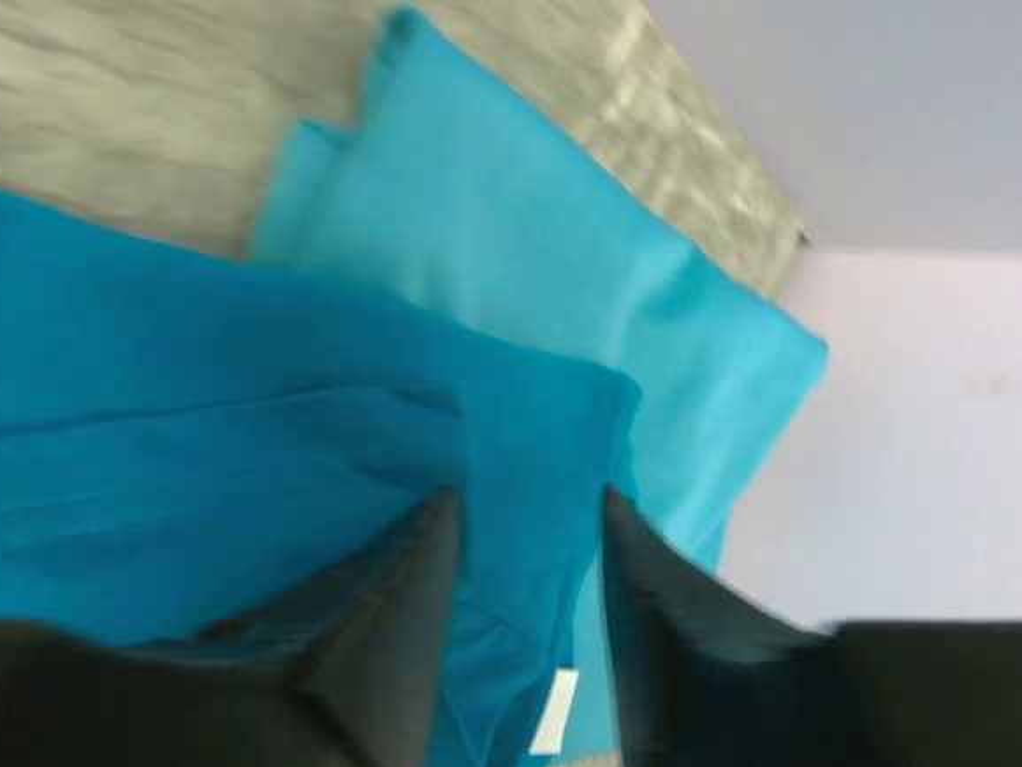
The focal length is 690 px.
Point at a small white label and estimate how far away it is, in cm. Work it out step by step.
Location: (554, 722)
Endpoints: (544, 754), (572, 668)
Span in pixels = √((572 − 544)² + (754 − 668)²) = 90 px
Physical span ≈ 2.6 cm
Depth = focal length × physical span / span in pixels = 690 × 2.6 / 90 = 19.9 cm
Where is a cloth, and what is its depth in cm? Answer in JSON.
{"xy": [459, 206], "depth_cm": 17.3}
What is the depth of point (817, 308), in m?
0.379
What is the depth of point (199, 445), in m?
0.141
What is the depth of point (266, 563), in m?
0.147
